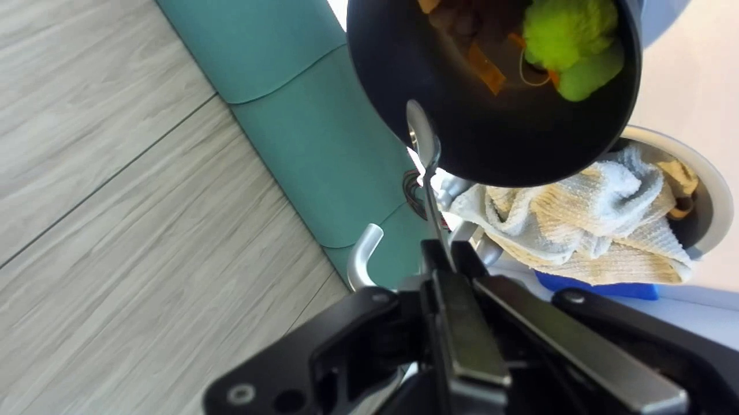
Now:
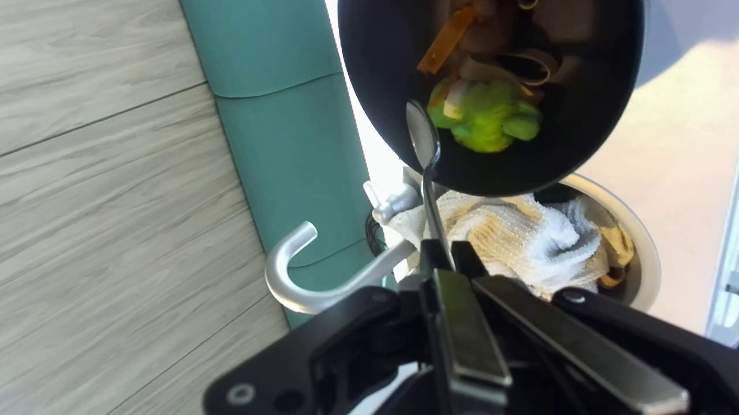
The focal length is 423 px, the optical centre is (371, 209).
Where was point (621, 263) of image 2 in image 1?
[687, 192]
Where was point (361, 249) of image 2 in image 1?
[405, 213]
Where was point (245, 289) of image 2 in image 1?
[306, 278]
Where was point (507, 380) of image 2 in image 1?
on the gripper
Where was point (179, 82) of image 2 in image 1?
[192, 102]
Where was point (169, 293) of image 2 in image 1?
[241, 298]
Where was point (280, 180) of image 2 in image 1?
[312, 168]
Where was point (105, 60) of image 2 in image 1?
[121, 102]
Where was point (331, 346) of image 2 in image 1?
on the gripper
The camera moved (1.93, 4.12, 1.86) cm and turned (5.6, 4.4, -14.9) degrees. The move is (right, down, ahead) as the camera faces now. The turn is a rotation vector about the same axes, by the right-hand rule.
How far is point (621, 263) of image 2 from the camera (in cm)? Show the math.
In image 1: (687, 192)
Lens distortion: small
With the camera's turn undone = (687, 192) rotated by (-5.6, -4.4, 14.9) degrees = (631, 307)
Parallax in y = 307 − 263 = 44 px
Pixels from centre = 307 − 209 = 98 px
Depth = (focal length × move down − pixels from centre × move ahead) / parallax = (423 × 4.12 − 98 × 1.86) / 44 = (1742.76 − 182.28) / 44 = 1560.48 / 44 = 35.5 cm
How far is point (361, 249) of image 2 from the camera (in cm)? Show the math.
In image 1: (405, 213)
Lens distortion: small
With the camera's turn undone = (405, 213) rotated by (-5.6, -4.4, 14.9) degrees = (365, 258)
Parallax in y = 258 − 249 = 9 px, too small to triangulate
Estimated depth ≈ 192.0 cm
